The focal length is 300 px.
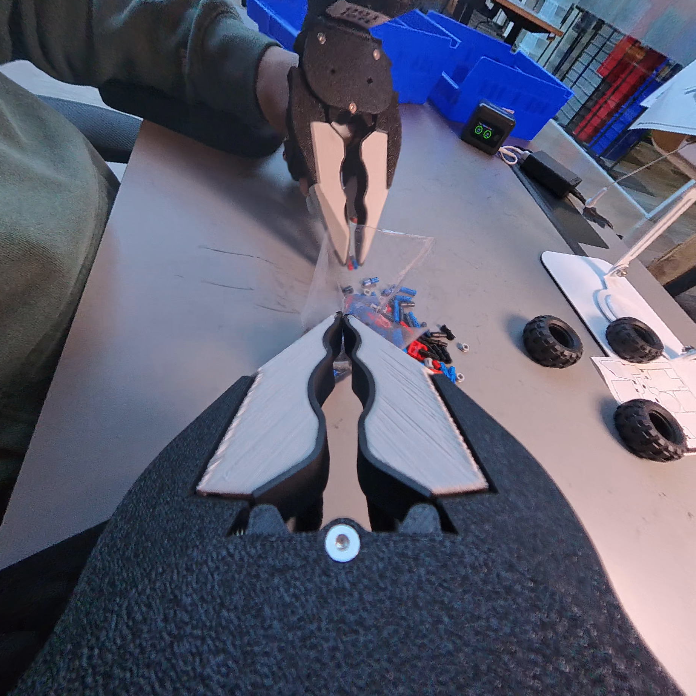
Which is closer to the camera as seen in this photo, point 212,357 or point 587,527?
point 212,357

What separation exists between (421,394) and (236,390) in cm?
5.4

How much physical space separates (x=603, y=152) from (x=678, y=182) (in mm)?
1557

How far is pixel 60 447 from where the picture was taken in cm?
15.0

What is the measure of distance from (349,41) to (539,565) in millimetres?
304

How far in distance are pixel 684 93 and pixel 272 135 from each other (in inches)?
17.08

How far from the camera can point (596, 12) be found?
12.313ft

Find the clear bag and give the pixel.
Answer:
[379, 260]

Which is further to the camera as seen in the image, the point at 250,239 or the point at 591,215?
the point at 591,215

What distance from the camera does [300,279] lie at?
0.261 m

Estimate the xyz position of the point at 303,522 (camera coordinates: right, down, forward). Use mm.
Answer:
(-25, 95, 166)

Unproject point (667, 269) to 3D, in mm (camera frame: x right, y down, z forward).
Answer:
(2082, -519, 2019)

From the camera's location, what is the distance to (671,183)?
13.985 ft

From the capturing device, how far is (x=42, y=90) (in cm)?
37.7

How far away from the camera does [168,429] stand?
6.67 inches

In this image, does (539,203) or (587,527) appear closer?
(587,527)

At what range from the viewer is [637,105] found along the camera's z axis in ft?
11.863

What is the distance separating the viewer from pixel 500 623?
0.142 ft
